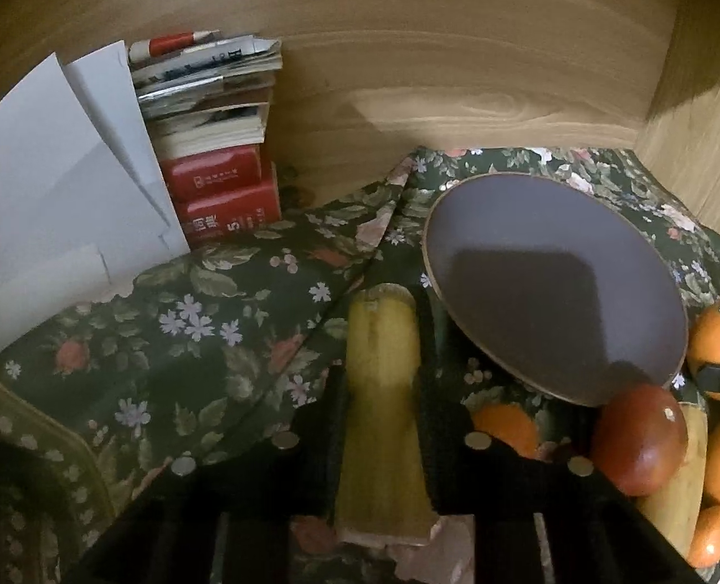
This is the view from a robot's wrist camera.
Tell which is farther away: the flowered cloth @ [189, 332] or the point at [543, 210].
the point at [543, 210]
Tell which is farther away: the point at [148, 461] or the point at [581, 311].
the point at [581, 311]
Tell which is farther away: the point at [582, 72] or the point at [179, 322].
the point at [582, 72]
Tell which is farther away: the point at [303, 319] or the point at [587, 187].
the point at [587, 187]
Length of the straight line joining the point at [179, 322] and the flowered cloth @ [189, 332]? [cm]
0.7 centimeters
